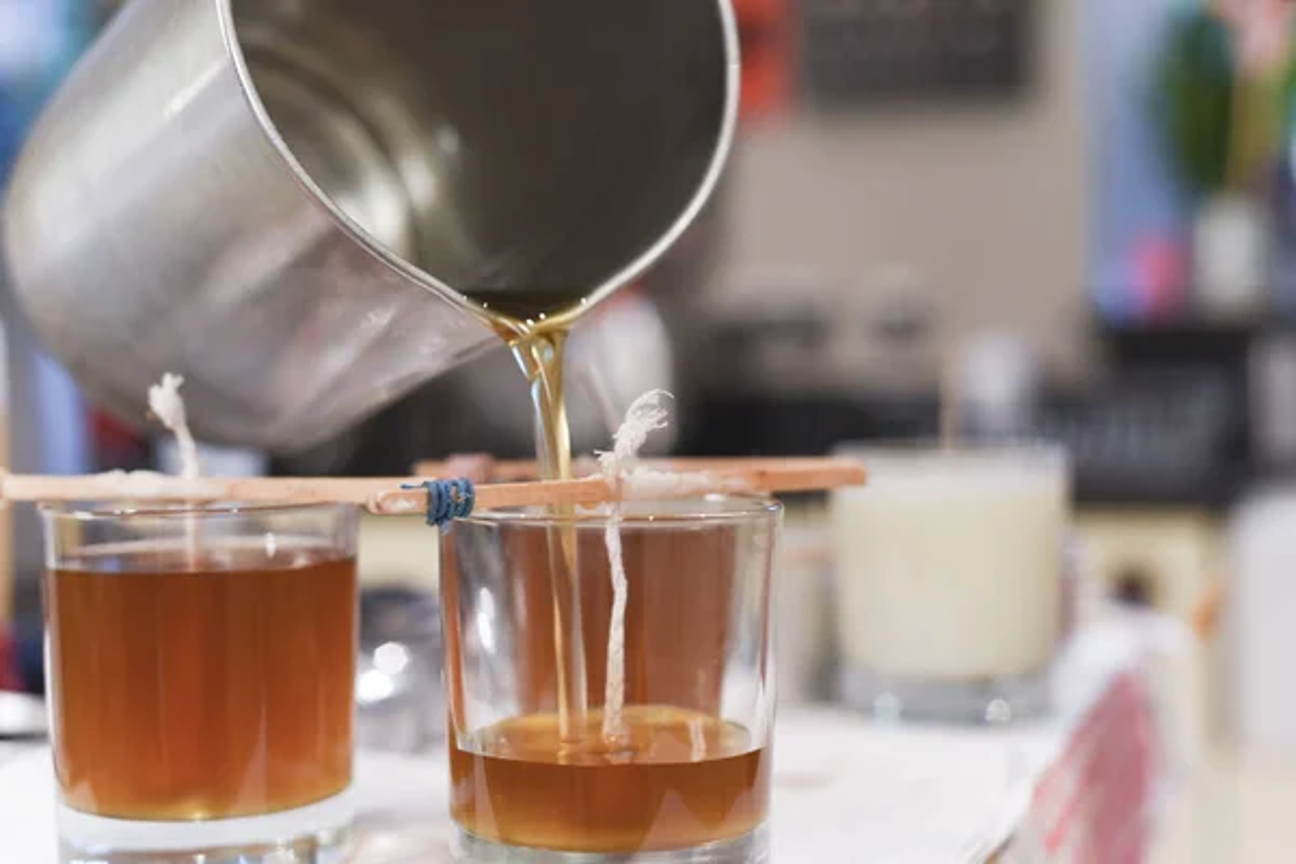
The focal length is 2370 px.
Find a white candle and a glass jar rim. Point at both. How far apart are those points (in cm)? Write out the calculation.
White candle: at (953, 562), depth ~ 72.1 cm
Glass jar rim: at (640, 513), depth ~ 54.3 cm
Offset across the image ~ 9.7 cm
Depth offset = 72.1 - 54.3 = 17.8 cm
Straight-line distance = sqrt(offset across the image**2 + depth offset**2) = sqrt(9.7**2 + 17.8**2) = 20.3 cm
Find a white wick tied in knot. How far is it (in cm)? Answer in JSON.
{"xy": [616, 474], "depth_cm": 54.1}
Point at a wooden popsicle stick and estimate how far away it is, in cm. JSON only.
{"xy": [653, 465], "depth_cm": 60.7}
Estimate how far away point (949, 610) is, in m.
0.718
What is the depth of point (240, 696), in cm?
53.1
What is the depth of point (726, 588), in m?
0.536
